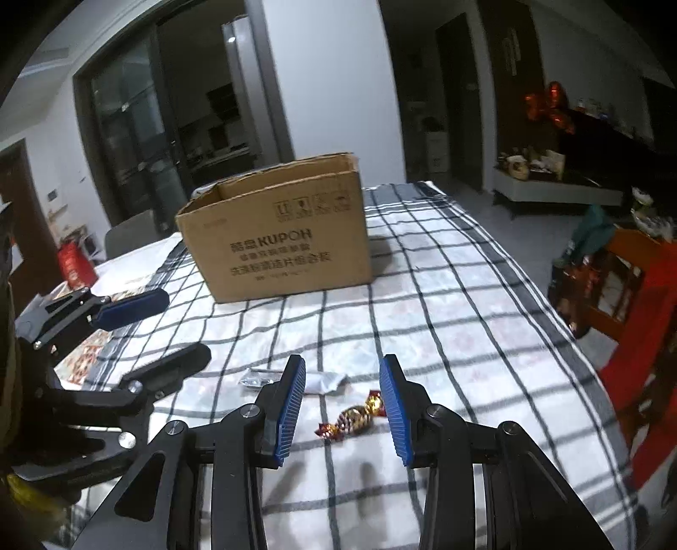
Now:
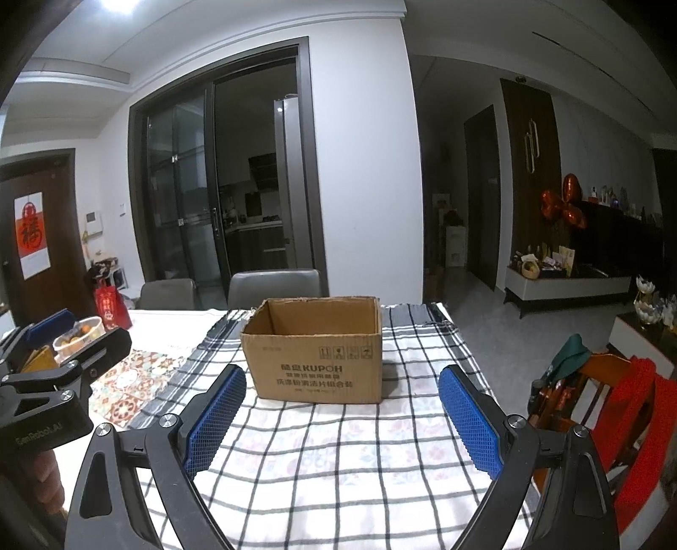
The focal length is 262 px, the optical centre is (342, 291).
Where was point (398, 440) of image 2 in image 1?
[405, 327]
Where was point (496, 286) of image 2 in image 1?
[483, 188]
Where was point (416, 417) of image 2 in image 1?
[424, 295]
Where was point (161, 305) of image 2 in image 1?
[126, 247]
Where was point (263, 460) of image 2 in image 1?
[220, 383]
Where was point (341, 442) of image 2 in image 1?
[323, 341]
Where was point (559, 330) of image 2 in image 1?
[553, 234]
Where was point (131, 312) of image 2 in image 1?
[98, 267]
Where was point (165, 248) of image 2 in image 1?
[130, 198]
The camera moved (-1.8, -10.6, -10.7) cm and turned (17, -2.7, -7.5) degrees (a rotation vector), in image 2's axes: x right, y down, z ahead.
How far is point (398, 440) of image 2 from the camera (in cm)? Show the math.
Same point in image 1: (405, 327)
Lens distortion: too large to triangulate
Depth: about 35.7 cm
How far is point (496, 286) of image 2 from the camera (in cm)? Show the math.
Same point in image 1: (483, 188)
Lens distortion: too large to triangulate
Depth: about 257.1 cm
